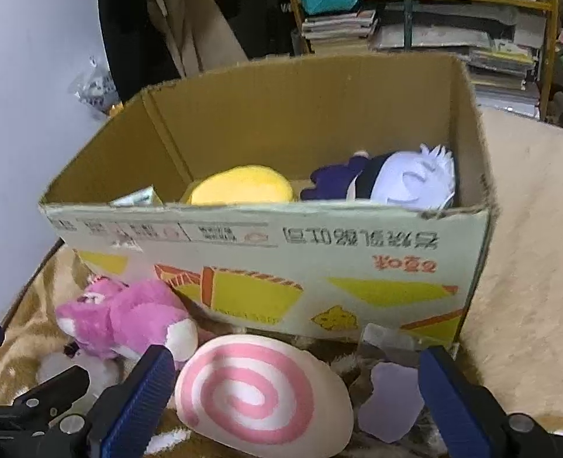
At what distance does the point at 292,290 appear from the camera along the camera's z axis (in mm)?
167

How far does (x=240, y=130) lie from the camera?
281mm

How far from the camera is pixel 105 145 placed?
242 mm

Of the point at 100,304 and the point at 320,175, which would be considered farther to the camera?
the point at 320,175

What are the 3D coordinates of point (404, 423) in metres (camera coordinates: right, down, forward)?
(0.058, 0.092, 0.146)

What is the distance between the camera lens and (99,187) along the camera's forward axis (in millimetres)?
240

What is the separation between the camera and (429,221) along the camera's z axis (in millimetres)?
109

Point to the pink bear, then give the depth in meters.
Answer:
[129, 316], 0.173 meters

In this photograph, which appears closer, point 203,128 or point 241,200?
point 241,200

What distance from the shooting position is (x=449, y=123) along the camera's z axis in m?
0.219

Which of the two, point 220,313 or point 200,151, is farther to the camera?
point 200,151

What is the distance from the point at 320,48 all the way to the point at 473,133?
2.897ft

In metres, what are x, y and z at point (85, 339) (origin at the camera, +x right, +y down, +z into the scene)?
(-0.112, 0.060, 0.175)

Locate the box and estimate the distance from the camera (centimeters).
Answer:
(299, 240), 13.5 centimeters

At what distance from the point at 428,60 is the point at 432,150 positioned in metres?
0.069

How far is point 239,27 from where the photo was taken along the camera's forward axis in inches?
36.13

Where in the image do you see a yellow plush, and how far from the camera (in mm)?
(243, 187), 248 mm

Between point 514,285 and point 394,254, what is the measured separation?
126mm

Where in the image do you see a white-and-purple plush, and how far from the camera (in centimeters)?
[404,178], 19.7 centimeters

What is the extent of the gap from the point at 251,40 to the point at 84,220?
960mm

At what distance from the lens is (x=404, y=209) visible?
11.1 cm
